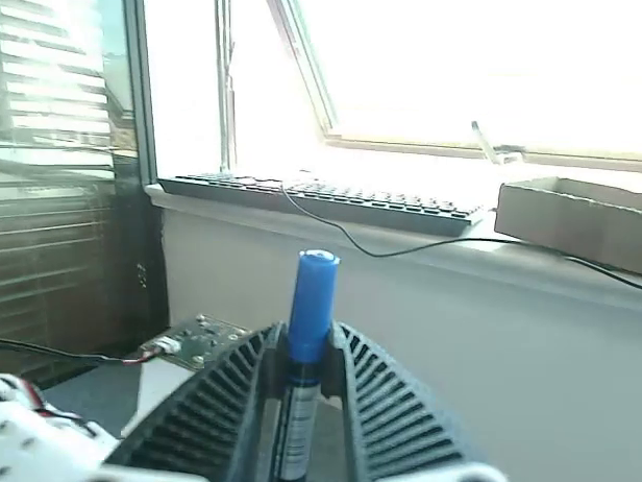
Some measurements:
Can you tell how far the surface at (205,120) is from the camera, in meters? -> 0.889 meters
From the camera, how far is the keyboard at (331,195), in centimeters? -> 57.0 centimeters
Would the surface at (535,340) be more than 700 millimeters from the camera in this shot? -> no
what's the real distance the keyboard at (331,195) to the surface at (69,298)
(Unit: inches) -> 18.7 inches
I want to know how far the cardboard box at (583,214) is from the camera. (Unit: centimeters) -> 40.9 centimeters
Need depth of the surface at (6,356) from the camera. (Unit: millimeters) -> 691 millimeters
